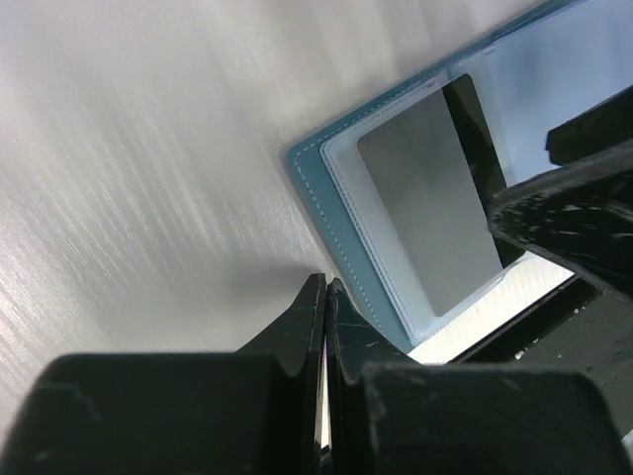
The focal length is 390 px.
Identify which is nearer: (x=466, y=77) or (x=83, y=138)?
(x=83, y=138)

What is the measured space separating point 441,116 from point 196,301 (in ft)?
0.38

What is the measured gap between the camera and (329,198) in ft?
0.47

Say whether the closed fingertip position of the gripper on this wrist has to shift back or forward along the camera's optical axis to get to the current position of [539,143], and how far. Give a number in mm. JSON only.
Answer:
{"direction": "forward", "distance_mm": 23}

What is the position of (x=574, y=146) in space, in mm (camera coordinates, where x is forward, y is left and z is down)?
(133, -88, -32)

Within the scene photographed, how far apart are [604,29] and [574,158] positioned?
0.09 metres

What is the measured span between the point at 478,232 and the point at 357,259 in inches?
2.25

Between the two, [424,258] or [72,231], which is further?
[424,258]

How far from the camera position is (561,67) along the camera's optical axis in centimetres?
17.0

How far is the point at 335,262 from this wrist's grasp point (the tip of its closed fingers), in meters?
0.01

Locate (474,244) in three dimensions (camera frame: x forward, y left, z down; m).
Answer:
(0.169, -0.067, 0.003)

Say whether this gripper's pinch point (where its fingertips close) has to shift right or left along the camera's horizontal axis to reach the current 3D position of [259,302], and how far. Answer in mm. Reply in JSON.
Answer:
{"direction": "left", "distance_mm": 24}

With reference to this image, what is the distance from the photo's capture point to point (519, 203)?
10.6cm

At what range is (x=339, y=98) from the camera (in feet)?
0.46

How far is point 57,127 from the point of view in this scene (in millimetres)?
109

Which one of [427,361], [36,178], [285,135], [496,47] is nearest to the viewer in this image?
[36,178]

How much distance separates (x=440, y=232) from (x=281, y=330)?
0.10m

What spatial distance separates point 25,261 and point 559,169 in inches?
5.96

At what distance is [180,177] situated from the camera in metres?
0.12

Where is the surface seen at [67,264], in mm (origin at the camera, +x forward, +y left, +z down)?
(117, 78, 8)

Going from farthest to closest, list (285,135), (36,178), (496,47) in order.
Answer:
1. (496,47)
2. (285,135)
3. (36,178)

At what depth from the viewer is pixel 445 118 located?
0.500 feet

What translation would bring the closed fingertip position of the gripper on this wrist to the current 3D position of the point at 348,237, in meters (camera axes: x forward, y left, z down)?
(0.001, -0.010, -0.020)

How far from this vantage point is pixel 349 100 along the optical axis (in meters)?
0.14

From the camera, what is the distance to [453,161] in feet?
0.52

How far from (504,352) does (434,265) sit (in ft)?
0.26

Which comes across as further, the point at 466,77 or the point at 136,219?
the point at 466,77
